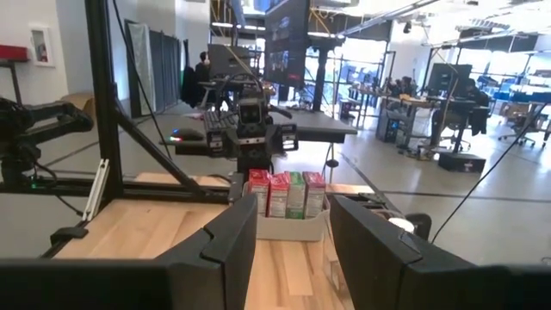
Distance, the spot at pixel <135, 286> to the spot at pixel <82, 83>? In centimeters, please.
approximately 540.7 centimeters
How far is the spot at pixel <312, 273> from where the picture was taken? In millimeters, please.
approximately 526 millimeters
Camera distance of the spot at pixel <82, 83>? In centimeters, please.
approximately 437.8 centimeters
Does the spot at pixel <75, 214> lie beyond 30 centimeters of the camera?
yes
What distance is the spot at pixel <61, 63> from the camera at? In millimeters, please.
approximately 4100 millimeters
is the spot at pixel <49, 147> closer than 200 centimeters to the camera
no
